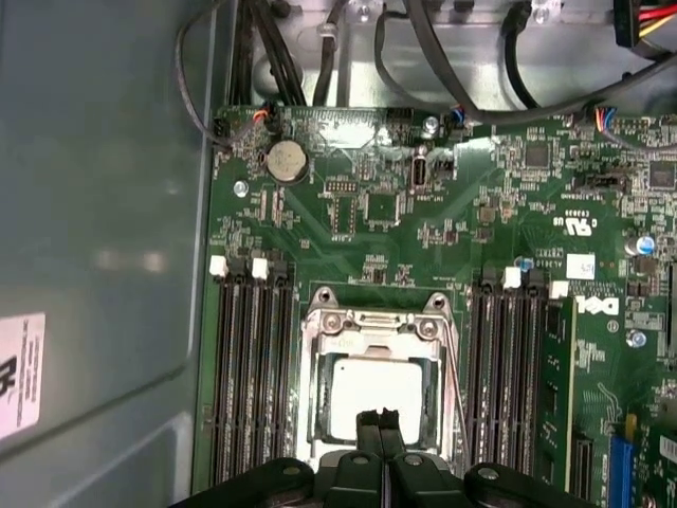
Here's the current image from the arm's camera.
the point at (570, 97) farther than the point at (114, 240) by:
2.8 inches
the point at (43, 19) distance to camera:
4.3 inches
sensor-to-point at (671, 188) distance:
7.7 inches
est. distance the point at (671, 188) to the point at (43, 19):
10.0 inches
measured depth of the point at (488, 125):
8.1 inches
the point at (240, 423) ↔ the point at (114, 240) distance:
4.4 inches
